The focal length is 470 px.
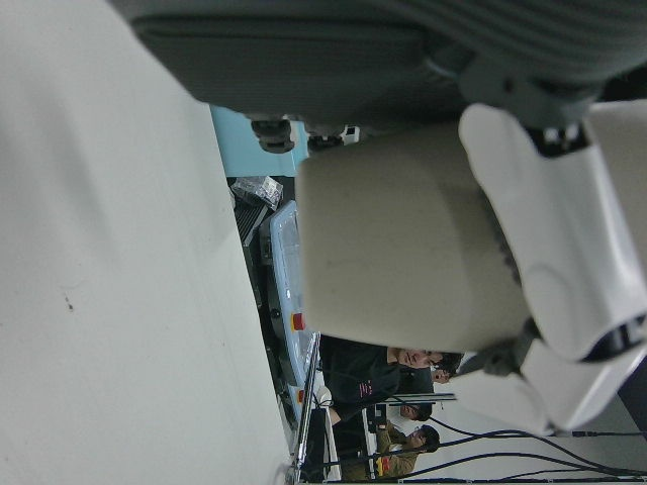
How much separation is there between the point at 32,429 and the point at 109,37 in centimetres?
27.8

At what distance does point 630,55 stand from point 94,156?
33.6 cm

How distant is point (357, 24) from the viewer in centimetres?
7.3

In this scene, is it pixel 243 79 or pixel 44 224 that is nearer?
pixel 243 79

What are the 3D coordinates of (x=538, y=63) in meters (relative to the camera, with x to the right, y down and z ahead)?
(0.028, -0.023, 0.061)

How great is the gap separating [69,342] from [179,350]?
144 millimetres

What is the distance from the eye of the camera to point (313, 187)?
12.0 cm

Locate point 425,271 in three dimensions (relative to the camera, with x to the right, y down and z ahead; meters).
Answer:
(0.023, 0.007, 0.107)

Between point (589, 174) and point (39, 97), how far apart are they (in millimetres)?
308

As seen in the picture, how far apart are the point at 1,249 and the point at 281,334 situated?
55.0cm

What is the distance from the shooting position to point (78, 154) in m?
0.311

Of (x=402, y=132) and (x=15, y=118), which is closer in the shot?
(x=402, y=132)

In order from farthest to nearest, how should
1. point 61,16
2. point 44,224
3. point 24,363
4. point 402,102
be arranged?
point 61,16 > point 44,224 > point 24,363 > point 402,102

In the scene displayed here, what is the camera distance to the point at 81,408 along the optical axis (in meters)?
0.295

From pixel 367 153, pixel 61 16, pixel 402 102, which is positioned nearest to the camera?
pixel 402 102

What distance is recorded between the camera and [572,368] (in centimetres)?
8.9

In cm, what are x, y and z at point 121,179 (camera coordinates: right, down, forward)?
(-15.6, -4.7, 35.9)

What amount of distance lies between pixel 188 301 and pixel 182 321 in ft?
0.074

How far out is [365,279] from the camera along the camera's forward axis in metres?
0.113

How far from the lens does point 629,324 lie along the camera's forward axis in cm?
8.3

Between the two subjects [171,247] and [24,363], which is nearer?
[24,363]

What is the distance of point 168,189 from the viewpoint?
43.0 cm

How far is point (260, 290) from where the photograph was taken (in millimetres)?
741
